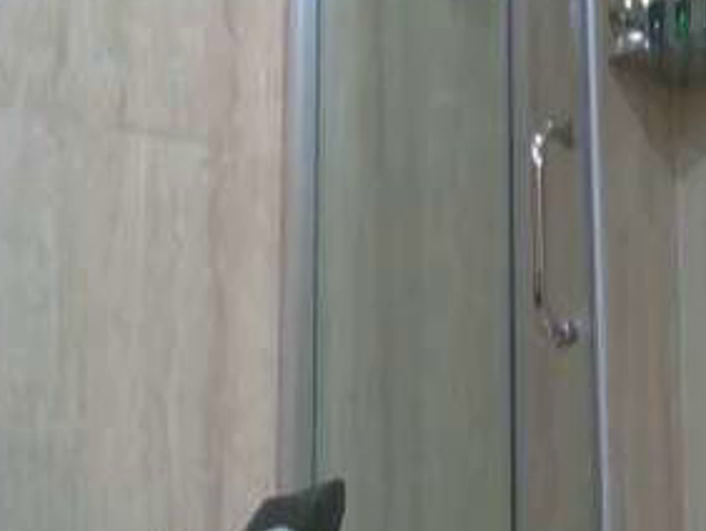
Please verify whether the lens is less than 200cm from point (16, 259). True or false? True
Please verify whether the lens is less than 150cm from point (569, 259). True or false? True
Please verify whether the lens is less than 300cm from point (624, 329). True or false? True
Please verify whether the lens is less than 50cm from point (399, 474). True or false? False
